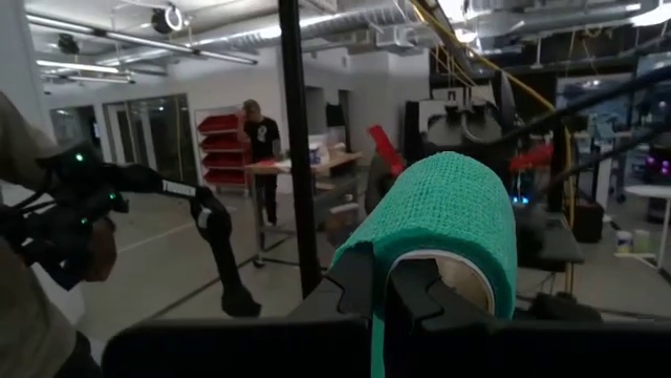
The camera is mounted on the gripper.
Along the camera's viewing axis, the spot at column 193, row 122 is 546cm out.
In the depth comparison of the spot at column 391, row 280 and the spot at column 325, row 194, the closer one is the spot at column 391, row 280.
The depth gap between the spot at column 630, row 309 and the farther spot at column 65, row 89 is 304cm.
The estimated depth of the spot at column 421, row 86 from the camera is 557cm.
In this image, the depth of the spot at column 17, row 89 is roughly 214cm.
